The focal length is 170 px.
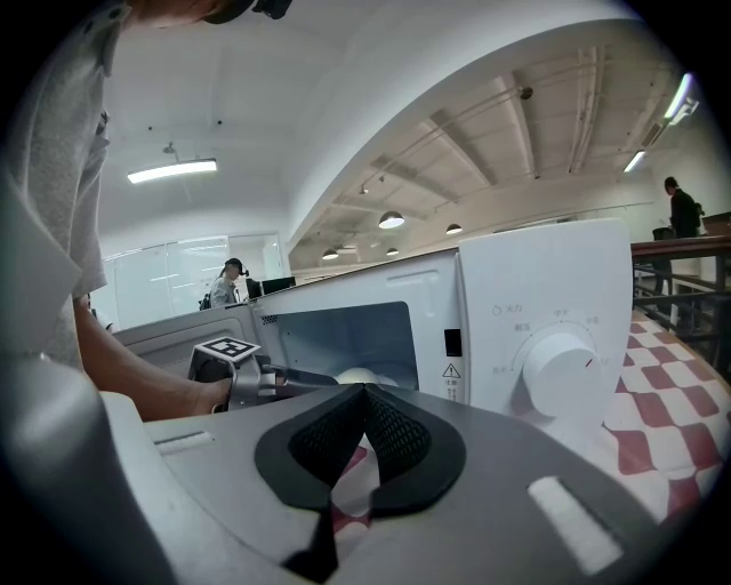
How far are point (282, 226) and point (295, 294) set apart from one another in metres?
3.484

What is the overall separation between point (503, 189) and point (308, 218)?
5.173 meters

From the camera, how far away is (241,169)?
2335 mm

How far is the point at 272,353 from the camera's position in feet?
1.009

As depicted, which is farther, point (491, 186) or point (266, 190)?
point (491, 186)

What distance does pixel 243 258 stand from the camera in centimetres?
274.3

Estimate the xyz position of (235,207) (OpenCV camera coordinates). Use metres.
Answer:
(-2.363, -1.602, 2.515)

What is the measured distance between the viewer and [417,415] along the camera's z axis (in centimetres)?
6.5

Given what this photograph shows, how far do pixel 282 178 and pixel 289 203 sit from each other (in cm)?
69.2

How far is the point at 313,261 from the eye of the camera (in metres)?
4.799

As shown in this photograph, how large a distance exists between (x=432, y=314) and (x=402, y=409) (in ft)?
0.243

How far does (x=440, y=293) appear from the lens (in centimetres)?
11.9

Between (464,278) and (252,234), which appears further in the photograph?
(252,234)

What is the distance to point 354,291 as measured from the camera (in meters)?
0.160

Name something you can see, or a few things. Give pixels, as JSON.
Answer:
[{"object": "dish", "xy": [362, 375]}, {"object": "knob", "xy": [559, 370]}]

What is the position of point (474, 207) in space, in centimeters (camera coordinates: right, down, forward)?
(328.3, -264.6, 437.1)

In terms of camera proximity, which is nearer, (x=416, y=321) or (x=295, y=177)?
(x=416, y=321)

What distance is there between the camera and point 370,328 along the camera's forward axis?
47.5 centimetres
